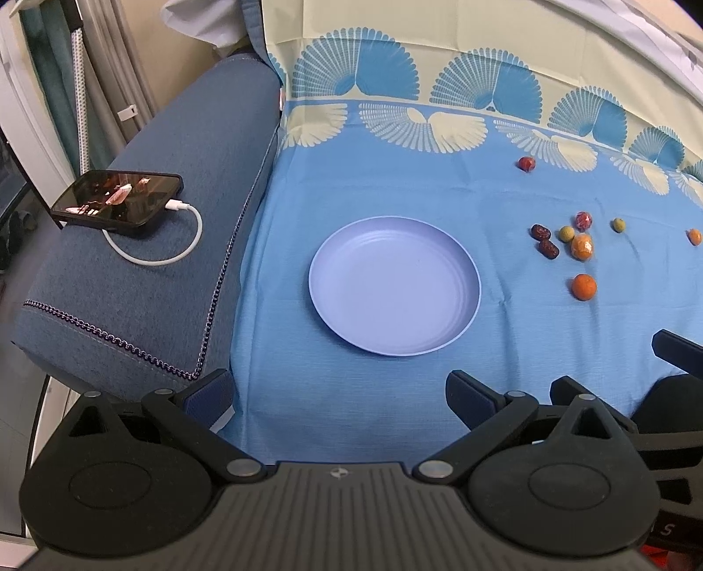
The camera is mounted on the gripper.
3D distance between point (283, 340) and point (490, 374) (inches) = 9
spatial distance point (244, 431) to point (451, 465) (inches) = 11
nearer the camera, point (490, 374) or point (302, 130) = point (490, 374)
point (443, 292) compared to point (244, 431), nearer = point (244, 431)
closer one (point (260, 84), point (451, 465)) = point (451, 465)
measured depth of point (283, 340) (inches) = 14
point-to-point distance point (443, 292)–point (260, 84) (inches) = 19
